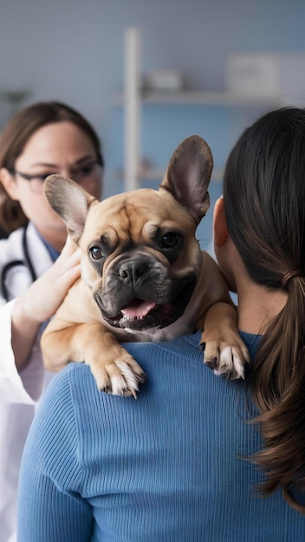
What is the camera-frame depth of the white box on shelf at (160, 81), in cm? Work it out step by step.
Edge pixels: (143, 79), (183, 80)
Actual size across the view ~ 26.7 cm
Size in pixels = sqrt((183 - 143)**2 + (80 - 79)**2) = 40 px
Focal length ~ 660 px
Depth = focal length * actual size / size in pixels = 660 * 26.7 / 40 = 440.6 cm
